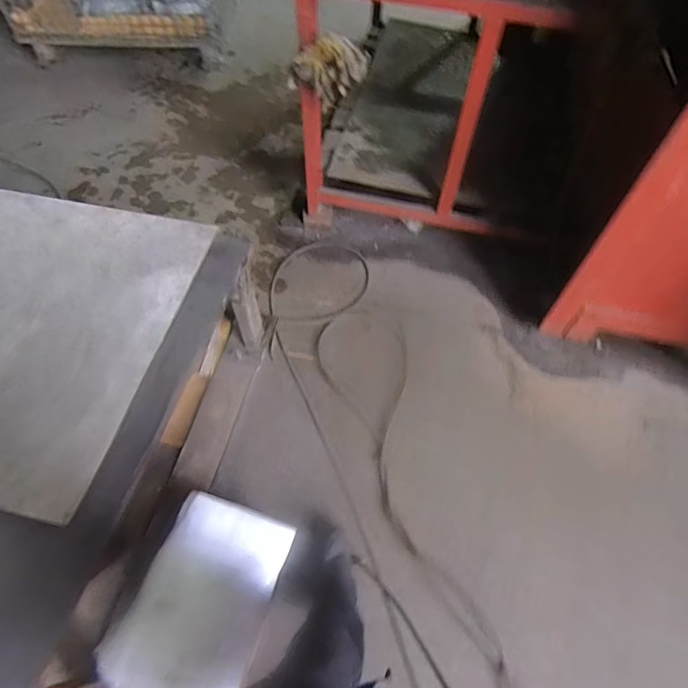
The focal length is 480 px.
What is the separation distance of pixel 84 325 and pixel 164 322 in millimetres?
199

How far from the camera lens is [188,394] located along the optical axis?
4.958ft

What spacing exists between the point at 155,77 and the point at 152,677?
2582 millimetres

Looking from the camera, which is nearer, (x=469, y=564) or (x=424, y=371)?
(x=469, y=564)

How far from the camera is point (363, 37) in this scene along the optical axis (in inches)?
88.97

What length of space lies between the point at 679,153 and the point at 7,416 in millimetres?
1518

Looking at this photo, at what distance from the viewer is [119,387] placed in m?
1.059

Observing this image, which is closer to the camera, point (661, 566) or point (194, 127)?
point (661, 566)

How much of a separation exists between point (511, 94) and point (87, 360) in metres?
1.573

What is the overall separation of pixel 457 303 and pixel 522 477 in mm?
612

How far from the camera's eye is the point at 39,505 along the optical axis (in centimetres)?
93.2

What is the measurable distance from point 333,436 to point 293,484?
0.598ft

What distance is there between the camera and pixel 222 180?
6.655ft

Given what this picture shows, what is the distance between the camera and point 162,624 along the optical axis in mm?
892

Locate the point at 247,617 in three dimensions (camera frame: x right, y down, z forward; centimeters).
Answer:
(-18.5, 52.4, 91.7)

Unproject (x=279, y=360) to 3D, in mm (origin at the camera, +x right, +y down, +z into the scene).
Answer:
(-210, 54, 1561)

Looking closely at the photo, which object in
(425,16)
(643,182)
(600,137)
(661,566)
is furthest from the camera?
(425,16)

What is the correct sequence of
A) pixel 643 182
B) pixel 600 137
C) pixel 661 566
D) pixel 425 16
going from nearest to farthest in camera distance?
1. pixel 643 182
2. pixel 661 566
3. pixel 600 137
4. pixel 425 16

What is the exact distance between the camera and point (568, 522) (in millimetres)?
1268

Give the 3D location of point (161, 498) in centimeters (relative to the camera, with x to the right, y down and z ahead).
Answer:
(-51.0, 43.1, 133.6)

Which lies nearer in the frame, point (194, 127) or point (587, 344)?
point (587, 344)

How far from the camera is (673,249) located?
1159 millimetres

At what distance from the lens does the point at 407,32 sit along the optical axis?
2.191 meters
